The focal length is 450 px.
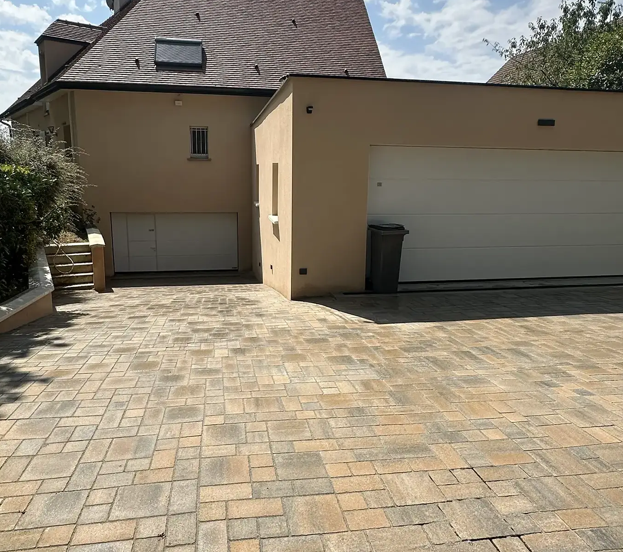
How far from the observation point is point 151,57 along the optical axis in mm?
13478

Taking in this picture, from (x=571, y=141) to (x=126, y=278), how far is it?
39.0ft

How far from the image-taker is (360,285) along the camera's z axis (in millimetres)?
8128

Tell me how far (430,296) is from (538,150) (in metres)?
3.57

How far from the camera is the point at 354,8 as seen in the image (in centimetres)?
1693

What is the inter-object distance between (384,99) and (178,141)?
307 inches

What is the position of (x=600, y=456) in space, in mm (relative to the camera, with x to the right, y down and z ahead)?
(2033, 1261, 3256)

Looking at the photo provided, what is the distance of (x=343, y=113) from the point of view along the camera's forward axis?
7.42 metres

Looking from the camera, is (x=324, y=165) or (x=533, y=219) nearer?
(x=324, y=165)

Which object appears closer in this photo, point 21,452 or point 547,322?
point 21,452

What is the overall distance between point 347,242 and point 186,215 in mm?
7648

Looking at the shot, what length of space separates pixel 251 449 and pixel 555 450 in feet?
7.16

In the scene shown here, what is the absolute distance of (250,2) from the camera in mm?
15996

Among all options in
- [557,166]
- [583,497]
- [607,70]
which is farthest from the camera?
[607,70]

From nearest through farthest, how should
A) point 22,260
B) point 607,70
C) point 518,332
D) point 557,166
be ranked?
point 518,332, point 22,260, point 557,166, point 607,70

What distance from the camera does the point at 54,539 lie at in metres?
2.40

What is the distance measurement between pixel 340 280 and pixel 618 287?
5.43 meters

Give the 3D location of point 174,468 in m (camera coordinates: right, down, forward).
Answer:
(-0.91, 1.26, 3.02)

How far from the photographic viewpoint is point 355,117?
295 inches

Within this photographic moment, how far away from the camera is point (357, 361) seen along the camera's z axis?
496 cm

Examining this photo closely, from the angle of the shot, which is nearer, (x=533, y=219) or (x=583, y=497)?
(x=583, y=497)

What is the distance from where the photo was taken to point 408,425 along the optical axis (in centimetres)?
362

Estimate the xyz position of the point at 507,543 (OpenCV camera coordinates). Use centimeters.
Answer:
(104, 141, 247)
